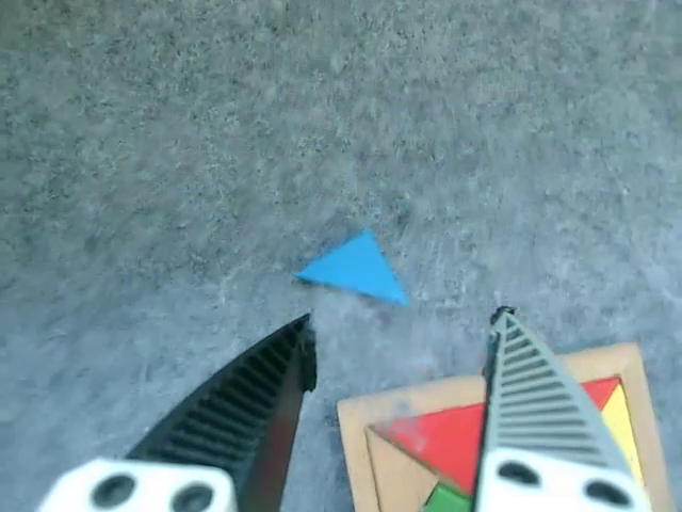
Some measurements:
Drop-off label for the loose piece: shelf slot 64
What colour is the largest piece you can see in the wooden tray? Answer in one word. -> Red
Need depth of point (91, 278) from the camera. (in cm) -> ~19.8 cm
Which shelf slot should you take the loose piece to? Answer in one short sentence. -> The loose piece should go to shelf slot 64.
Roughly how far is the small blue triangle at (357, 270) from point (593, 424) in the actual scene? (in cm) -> ~11.3 cm
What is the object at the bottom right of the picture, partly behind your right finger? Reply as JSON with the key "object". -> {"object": "wooden puzzle tray with coloured pieces"}
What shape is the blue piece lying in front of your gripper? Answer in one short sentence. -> The blue piece is a triangle.
